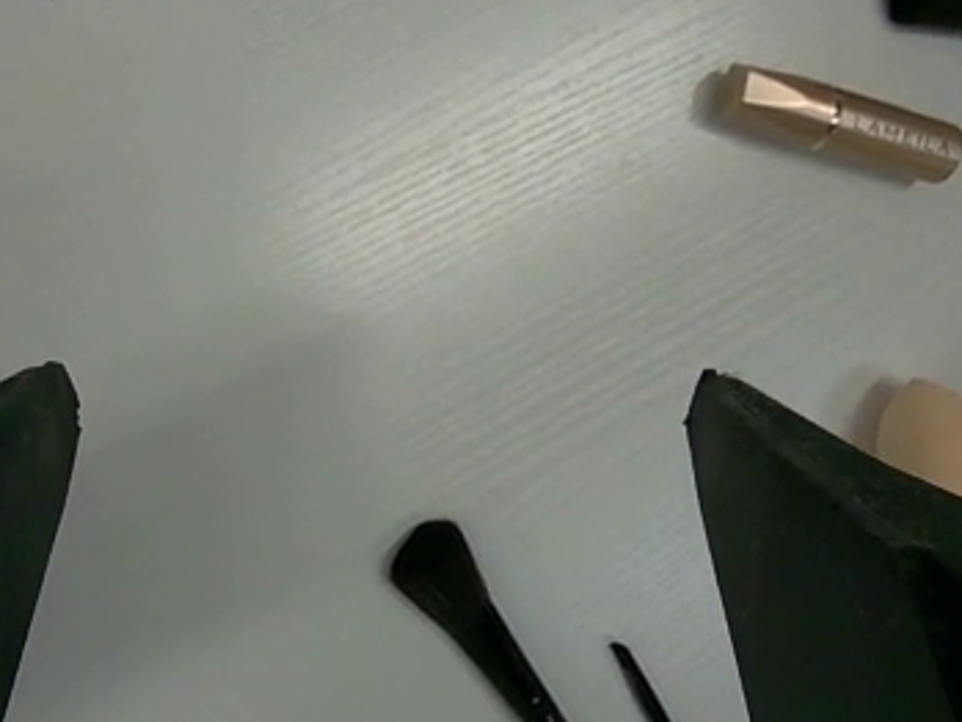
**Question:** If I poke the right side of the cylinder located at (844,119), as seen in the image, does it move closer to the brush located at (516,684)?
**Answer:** yes

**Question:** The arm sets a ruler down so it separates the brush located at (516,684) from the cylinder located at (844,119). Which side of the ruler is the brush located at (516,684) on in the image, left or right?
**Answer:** left

